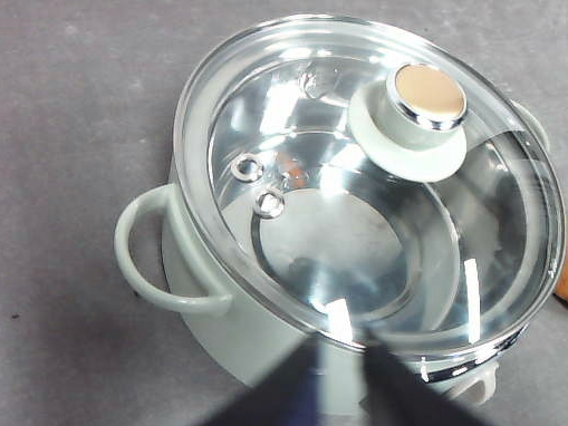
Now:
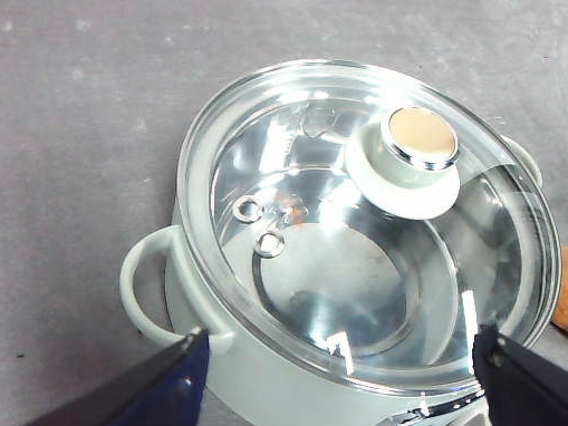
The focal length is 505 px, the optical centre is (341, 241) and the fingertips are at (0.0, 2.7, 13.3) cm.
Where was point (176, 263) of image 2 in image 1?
[173, 223]
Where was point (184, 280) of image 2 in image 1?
[181, 240]
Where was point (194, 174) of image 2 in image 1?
[191, 130]
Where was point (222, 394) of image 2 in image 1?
[220, 358]
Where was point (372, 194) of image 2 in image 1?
[375, 155]
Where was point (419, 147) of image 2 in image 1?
[426, 105]
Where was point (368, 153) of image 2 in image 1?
[373, 112]
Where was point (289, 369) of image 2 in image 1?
[289, 333]
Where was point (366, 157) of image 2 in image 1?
[370, 117]
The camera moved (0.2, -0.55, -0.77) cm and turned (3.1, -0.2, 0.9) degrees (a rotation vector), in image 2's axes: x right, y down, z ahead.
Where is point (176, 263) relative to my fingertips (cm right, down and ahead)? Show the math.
Match in image 1: (173, 223)
Lens distortion: small
Corrected for the turn = (173, 223) rotated by (-3.1, 0.2, -0.9) degrees = (175, 253)
Disparity in y = 253 − 263 = -10 px
Pixels from centre = 253 − 241 = 12 px
Depth = (focal length × move down − pixels from centre × move ahead) ÷ disparity = (505 × (-0.55) − 12 × (-0.77)) ÷ (-10) = (-277.75 − (-9.24)) ÷ (-10) = -268.51 ÷ (-10) = 26.9 cm
Right of the camera = (x − centre x) × depth ÷ focal length = (176 − 341) × 26.9 ÷ 505 = -8.8 cm
Down from the camera = (y − centre y) × depth ÷ focal length = (263 − 241) × 26.9 ÷ 505 = 1.2 cm
Offset = (right, down, depth) − fingertips = (-8.8, 1.2, 26.9) − (0.0, 2.7, 13.3) = (-8.8, -1.5, 13.6) cm
Is that point where the fingertips would close? no
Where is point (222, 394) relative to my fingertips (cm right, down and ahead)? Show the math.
Match in image 1: (220, 358)
Lens distortion: small
Corrected for the turn = (220, 358) rotated by (-3.1, 0.2, -0.9) degrees = (222, 389)
Disparity in y = 389 − 394 = -5 px, too small to triangulate
Depth by eye ≈ 31.1 cm
Right of the camera = (x − centre x) × depth ÷ focal length = (222 − 341) × 31.1 ÷ 505 = -7.3 cm
Down from the camera = (y − centre y) × depth ÷ focal length = (394 − 241) × 31.1 ÷ 505 = 9.4 cm
Offset = (right, down, depth) − fingertips = (-7.3, 9.4, 31.1) − (0.0, 2.7, 13.3) = (-7.3, 6.7, 17.8) cm
Is that point where the fingertips would close? no
